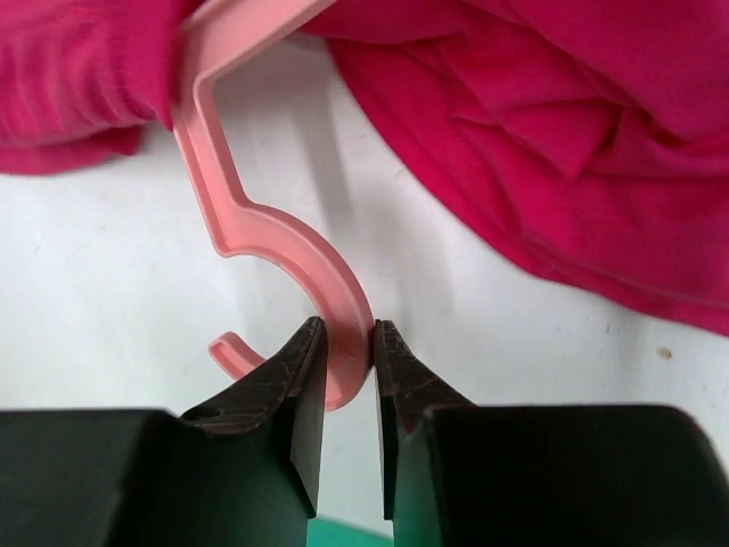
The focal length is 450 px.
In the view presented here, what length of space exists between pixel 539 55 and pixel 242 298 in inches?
6.92

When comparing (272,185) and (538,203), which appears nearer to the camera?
(538,203)

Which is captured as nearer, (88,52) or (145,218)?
(88,52)

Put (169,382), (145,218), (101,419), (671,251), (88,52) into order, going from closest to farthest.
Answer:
1. (101,419)
2. (671,251)
3. (88,52)
4. (145,218)
5. (169,382)

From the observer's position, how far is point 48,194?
25.7 centimetres

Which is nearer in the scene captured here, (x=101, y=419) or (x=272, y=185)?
(x=101, y=419)

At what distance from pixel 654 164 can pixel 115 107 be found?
0.188 metres

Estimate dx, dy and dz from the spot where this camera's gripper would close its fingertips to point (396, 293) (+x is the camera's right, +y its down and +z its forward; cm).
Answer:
(1.9, -1.0, 5.5)

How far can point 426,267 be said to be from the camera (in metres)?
0.194

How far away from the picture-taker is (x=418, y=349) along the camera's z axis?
0.212m

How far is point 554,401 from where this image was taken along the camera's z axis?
199 millimetres

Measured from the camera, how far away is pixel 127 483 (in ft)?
0.100

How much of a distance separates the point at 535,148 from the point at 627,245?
0.148ft

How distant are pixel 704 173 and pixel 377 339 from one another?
109 mm

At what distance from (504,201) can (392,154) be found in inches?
1.89

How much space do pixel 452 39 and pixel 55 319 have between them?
309 mm

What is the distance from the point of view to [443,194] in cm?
17.8

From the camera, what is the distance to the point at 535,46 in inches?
5.37

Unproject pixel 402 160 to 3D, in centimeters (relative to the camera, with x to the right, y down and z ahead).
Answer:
(1.4, -4.8, 17.9)

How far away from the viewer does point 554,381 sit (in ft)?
0.638

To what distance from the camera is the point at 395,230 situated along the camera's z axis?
0.632ft

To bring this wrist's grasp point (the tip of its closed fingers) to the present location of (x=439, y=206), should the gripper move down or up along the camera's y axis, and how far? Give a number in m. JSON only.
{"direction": "up", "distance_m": 0.046}

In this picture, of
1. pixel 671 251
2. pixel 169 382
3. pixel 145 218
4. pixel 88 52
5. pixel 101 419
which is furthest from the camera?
pixel 169 382

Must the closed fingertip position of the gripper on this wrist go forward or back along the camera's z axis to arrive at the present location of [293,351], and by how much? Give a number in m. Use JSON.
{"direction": "back", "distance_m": 0.040}

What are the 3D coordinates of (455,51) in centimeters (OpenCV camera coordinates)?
(2.9, -7.7, 14.9)

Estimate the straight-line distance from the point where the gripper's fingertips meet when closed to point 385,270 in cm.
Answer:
5.8

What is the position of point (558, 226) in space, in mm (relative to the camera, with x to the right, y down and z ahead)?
(67, -19, 156)
